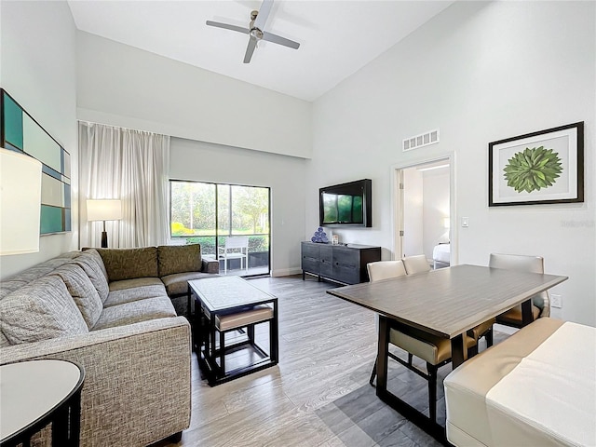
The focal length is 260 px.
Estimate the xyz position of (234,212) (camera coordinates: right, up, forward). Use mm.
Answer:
(-1370, 230, 5477)

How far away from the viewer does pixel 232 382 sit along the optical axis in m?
1.95

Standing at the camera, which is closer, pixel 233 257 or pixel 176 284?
pixel 176 284

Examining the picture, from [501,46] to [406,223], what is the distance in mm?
4193

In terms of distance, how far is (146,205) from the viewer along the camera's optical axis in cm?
433

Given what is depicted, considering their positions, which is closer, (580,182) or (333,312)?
(580,182)

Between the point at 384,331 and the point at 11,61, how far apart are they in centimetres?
302

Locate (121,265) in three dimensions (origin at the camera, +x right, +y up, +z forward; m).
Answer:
(-2.29, -0.55, 3.31)

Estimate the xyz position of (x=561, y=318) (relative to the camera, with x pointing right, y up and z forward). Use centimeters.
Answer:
(264, -95, 256)

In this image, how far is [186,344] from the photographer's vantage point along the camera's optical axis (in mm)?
1396

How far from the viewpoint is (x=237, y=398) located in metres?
1.78

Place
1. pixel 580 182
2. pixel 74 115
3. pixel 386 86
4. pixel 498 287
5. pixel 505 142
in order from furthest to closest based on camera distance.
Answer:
1. pixel 386 86
2. pixel 74 115
3. pixel 505 142
4. pixel 580 182
5. pixel 498 287

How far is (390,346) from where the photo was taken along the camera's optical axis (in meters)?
2.51

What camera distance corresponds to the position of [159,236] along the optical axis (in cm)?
442

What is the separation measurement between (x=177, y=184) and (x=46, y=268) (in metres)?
3.23

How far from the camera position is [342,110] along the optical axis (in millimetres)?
5270

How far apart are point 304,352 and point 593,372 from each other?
1.86m

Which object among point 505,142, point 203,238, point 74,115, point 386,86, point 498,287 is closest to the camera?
point 498,287

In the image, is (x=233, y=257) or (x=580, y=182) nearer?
(x=580, y=182)

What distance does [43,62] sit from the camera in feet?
7.38

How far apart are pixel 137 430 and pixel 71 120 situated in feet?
12.6

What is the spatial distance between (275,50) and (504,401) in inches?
196

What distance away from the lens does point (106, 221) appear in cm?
391
